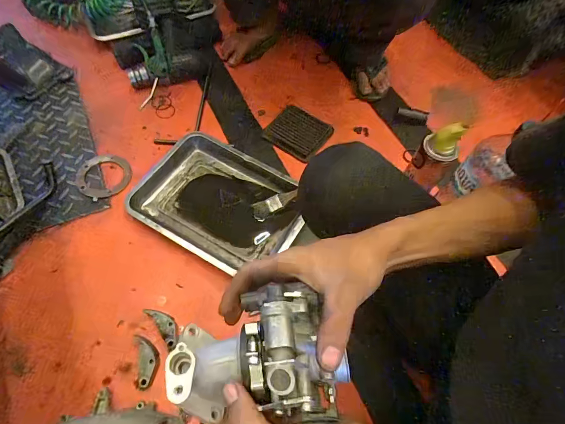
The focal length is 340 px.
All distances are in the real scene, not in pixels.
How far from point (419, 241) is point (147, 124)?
772 mm

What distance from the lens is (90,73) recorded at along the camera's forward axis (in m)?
0.910

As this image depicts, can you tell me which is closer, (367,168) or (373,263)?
(373,263)

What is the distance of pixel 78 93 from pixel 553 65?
4.601ft

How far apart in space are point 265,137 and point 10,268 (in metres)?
0.597

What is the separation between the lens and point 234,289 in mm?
282

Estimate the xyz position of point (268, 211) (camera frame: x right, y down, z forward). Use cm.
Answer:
(-3.1, -0.2, 72.7)

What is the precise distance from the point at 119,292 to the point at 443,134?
66.6 cm

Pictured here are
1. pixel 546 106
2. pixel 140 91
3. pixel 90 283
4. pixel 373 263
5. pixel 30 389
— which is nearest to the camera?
pixel 373 263

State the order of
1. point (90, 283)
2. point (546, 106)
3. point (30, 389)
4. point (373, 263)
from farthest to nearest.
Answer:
point (546, 106) → point (90, 283) → point (30, 389) → point (373, 263)

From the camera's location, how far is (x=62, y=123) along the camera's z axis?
843mm

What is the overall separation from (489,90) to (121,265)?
3.464ft

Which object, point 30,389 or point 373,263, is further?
point 30,389

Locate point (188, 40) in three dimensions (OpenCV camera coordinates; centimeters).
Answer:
(-26.5, -48.1, 93.9)

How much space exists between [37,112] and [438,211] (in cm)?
98.2

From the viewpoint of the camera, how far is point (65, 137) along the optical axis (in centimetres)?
82.2

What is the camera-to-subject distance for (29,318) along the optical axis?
1.964 ft

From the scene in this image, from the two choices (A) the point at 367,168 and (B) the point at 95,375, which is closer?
(B) the point at 95,375

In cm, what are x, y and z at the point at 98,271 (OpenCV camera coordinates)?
(-37.0, 11.9, 66.8)

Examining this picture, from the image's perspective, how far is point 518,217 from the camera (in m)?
0.341

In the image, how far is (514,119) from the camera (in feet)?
3.281

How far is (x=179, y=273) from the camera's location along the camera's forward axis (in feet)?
2.191

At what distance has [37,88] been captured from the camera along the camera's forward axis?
89.1cm
